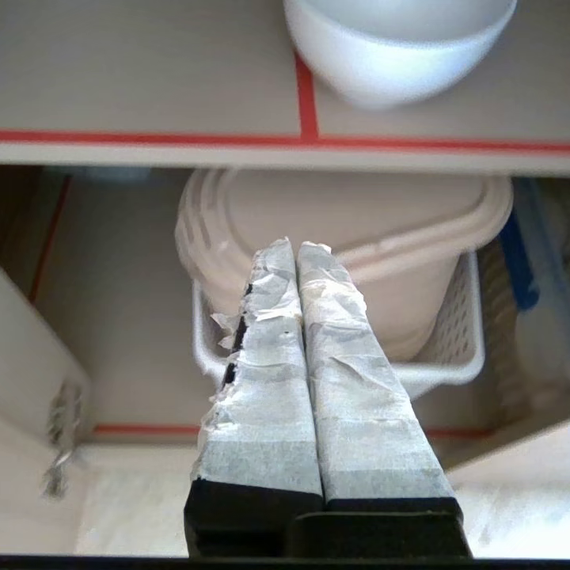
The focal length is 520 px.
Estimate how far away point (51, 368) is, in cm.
48.7
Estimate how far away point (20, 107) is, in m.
0.267
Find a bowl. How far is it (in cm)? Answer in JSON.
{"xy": [389, 50], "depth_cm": 22.4}
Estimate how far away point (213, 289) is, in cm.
38.8
